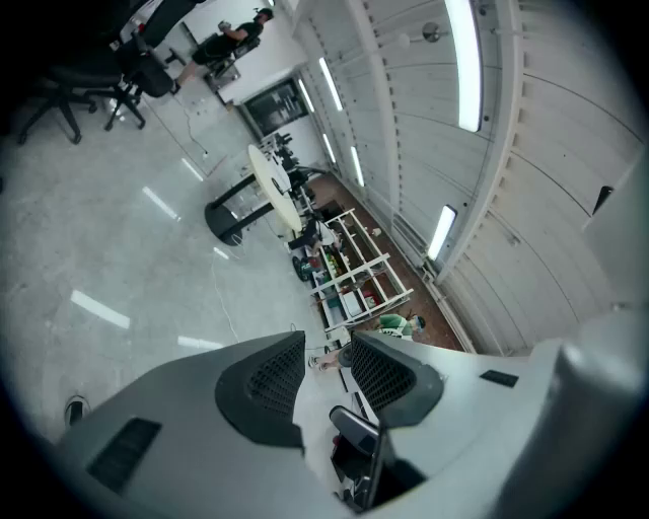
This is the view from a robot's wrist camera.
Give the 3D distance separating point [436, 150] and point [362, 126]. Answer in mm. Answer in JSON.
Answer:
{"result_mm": 2259}
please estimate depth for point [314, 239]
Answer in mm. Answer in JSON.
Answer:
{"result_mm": 3070}
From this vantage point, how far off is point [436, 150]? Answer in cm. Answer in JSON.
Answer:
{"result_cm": 160.2}
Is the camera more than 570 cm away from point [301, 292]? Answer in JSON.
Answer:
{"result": false}
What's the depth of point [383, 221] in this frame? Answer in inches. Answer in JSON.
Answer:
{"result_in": 183.0}
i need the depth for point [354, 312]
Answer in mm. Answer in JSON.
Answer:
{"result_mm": 3086}
